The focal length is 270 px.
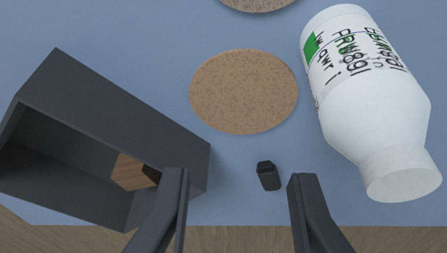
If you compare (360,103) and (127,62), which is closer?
(360,103)

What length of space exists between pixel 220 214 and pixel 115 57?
30.5cm

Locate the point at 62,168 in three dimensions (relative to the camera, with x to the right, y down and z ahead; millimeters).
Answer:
(-202, 53, 339)

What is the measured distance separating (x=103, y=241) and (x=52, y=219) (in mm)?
2141

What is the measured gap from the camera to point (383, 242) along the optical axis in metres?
2.09

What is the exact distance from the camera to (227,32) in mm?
212

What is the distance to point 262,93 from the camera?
9.80 inches

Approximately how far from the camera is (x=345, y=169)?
336 millimetres

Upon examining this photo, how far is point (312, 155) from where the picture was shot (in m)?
0.32

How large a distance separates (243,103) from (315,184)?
0.497 ft

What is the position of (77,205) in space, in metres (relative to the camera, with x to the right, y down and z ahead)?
(-0.179, 0.097, 0.330)

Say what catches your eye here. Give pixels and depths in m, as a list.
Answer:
- bin (77,159): 0.338 m
- coaster (243,91): 0.248 m
- plug (269,175): 0.326 m
- block (134,174): 0.294 m
- bottle (369,103): 0.132 m

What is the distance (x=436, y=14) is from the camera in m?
0.20

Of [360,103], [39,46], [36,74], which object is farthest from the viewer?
[39,46]

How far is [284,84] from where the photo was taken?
0.24 meters

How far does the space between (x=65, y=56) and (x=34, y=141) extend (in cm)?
14.4

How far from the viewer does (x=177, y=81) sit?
0.813ft

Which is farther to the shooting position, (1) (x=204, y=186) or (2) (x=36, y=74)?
(1) (x=204, y=186)
